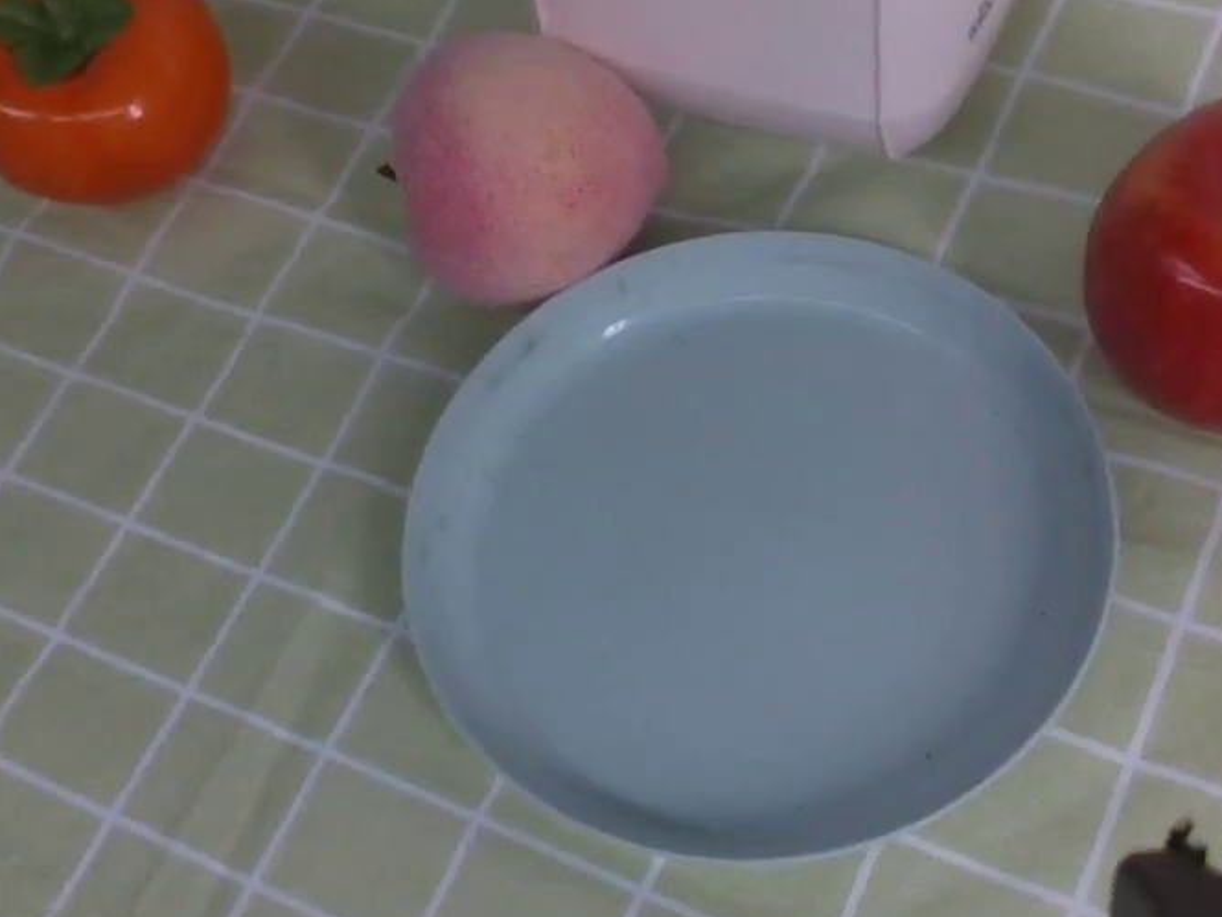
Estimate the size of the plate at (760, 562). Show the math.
True size ≈ 18.8 cm
Opposite edges: (403, 545), (1116, 545)
Apparent size = 1116 − 403 = 713 px
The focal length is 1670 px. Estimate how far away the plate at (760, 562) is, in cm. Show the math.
Depth = focal length × true size ÷ apparent size = 1670 × 18.8 ÷ 713 = 44.0 cm
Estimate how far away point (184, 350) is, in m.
0.533
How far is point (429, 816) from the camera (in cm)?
44.1
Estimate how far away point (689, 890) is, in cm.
41.7
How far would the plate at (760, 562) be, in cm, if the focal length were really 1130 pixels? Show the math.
Depth = focal length × true size ÷ apparent size = 1130 × 18.8 ÷ 713 = 29.8 cm
